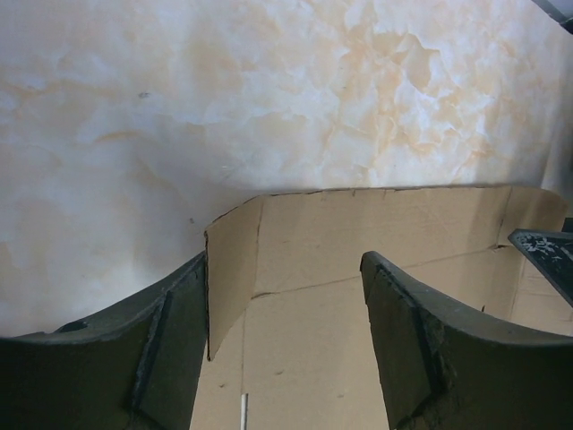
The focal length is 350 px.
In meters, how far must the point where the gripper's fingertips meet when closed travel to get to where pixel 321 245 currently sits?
0.065

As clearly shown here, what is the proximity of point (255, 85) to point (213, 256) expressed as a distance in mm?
84

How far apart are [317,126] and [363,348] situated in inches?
6.47

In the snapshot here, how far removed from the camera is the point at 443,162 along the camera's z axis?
258 mm

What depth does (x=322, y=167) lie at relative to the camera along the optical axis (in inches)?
7.89

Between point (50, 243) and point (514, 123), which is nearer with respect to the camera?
point (50, 243)

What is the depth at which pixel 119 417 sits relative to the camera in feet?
0.232

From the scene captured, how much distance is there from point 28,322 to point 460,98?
0.286m

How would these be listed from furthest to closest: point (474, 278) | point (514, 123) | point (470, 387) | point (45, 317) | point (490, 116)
point (474, 278), point (514, 123), point (490, 116), point (45, 317), point (470, 387)

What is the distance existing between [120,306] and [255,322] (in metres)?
0.118

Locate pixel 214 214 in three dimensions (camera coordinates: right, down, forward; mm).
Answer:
(-38, -1, 172)

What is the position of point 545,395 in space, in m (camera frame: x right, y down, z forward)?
(0.035, 0.025, 0.048)

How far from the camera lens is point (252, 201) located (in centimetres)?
18.0

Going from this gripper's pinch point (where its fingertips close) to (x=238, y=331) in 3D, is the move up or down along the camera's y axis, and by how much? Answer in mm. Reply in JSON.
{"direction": "down", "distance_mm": 45}

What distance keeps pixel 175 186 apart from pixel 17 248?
64 millimetres

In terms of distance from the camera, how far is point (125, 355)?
7.0 cm

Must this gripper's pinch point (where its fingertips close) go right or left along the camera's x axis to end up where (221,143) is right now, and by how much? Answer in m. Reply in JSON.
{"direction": "left", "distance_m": 0.034}

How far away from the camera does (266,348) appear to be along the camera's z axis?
0.207m

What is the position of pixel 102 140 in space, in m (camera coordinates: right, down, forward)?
(-0.076, -0.030, 0.139)

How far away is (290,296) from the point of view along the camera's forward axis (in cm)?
20.8

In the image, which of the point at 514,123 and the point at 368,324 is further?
the point at 514,123

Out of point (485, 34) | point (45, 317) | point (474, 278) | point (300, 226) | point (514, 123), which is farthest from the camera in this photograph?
point (474, 278)

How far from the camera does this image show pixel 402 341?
0.098 m

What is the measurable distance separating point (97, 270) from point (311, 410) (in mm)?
174

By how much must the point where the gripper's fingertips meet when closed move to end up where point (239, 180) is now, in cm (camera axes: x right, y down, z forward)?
(-2.7, -3.7, 2.6)

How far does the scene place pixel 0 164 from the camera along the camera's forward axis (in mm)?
124

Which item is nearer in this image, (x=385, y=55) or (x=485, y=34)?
(x=385, y=55)
